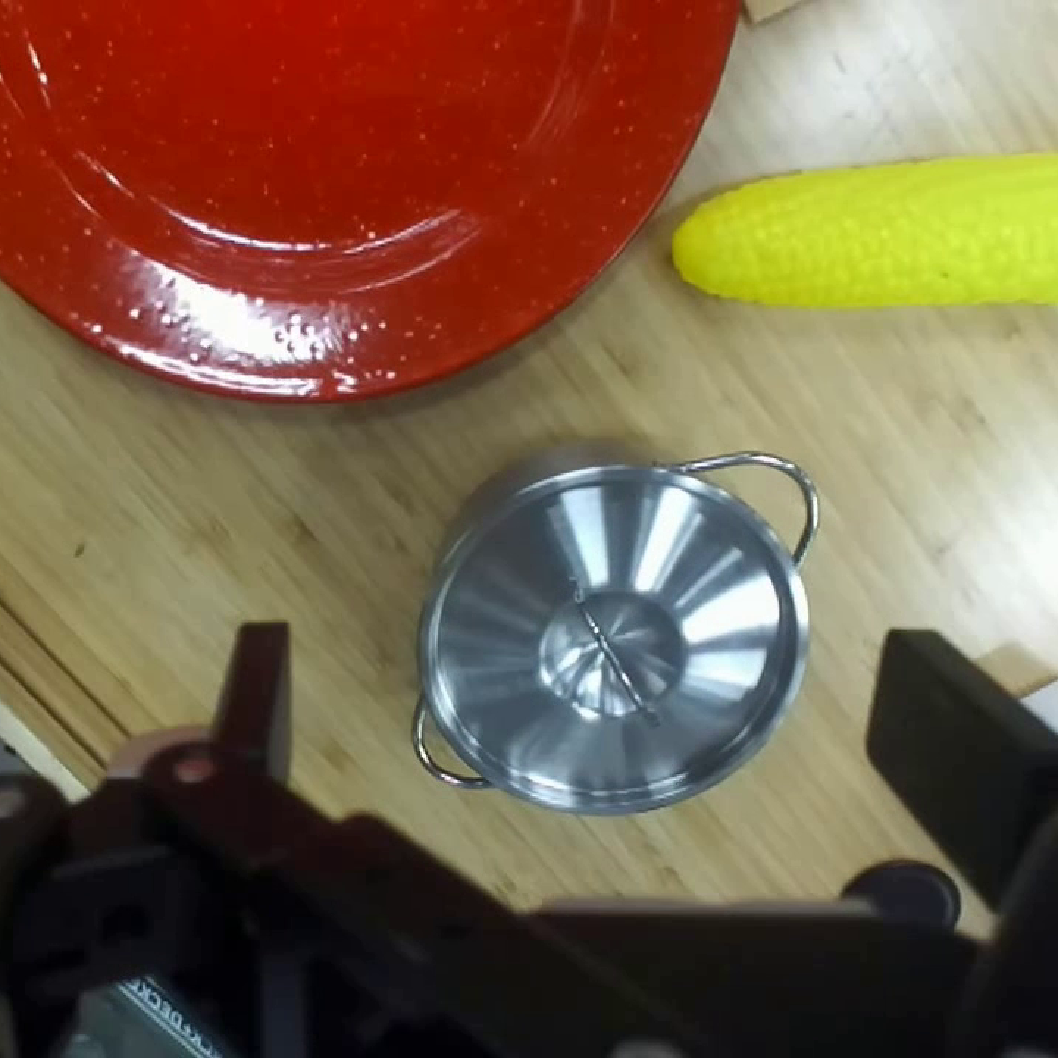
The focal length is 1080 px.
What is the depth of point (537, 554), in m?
0.33
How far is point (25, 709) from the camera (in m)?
0.35
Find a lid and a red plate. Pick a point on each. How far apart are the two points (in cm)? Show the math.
Lid: pixel (625, 648), depth ≈ 33.1 cm
Red plate: pixel (301, 169), depth ≈ 34.0 cm
Gap in the image plane ≈ 18.1 cm
Depth gap = 34.0 - 33.1 = 0.9 cm
Total distance = √(gap in the image plane² + depth gap²) = √(18.1² + 0.9²) = 18.1 cm
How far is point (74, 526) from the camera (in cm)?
39.3
